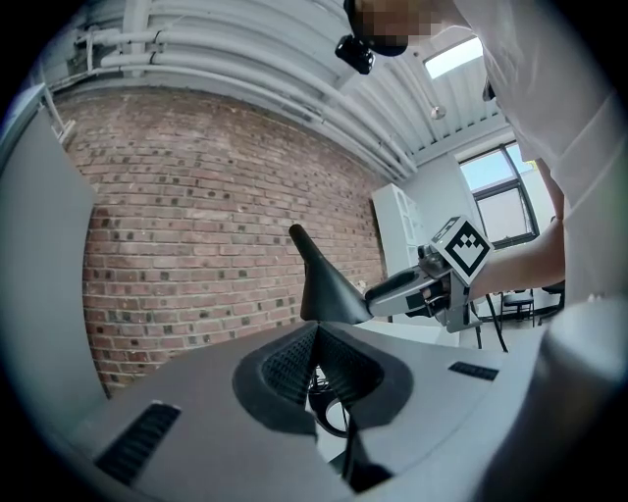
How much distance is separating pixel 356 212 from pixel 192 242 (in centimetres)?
132.5

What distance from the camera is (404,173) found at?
2.07 meters

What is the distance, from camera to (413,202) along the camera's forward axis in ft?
5.96

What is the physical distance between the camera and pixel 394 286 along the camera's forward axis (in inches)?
9.45

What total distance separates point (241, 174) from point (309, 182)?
20.16 inches

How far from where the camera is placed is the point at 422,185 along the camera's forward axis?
2.08m

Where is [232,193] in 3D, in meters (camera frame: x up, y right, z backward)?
(0.311, -0.458, -0.729)

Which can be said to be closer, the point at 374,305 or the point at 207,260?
the point at 374,305

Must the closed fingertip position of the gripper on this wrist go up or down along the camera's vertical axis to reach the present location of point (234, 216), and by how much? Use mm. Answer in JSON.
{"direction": "up", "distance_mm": 232}

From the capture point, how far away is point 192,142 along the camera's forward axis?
607 millimetres

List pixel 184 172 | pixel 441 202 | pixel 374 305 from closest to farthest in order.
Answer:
1. pixel 374 305
2. pixel 184 172
3. pixel 441 202

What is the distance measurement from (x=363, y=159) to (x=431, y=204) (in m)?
1.33

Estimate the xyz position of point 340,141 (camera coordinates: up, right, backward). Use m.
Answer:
(1.270, 0.292, -1.501)

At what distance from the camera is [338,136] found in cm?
143.1

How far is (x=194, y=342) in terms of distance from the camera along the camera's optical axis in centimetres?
49.1

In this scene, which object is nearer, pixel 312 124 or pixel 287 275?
pixel 287 275

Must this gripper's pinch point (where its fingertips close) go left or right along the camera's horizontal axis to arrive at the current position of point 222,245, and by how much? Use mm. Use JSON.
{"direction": "left", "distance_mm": 463}

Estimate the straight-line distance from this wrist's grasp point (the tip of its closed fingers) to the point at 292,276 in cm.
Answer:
77.3

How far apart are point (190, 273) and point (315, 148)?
1.39 meters

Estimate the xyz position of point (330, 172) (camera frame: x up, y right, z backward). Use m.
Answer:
(0.729, 0.141, -1.291)

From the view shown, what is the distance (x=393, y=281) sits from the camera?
0.25 m

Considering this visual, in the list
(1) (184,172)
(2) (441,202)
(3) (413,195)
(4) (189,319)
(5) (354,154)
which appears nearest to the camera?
(4) (189,319)

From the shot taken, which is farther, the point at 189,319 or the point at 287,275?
the point at 287,275

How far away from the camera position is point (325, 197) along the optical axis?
1.17 meters

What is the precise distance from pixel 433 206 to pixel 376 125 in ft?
5.16

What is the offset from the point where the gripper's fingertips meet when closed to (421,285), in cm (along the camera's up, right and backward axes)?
(0.6, 13.1, -5.7)

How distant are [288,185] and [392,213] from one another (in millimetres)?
1051
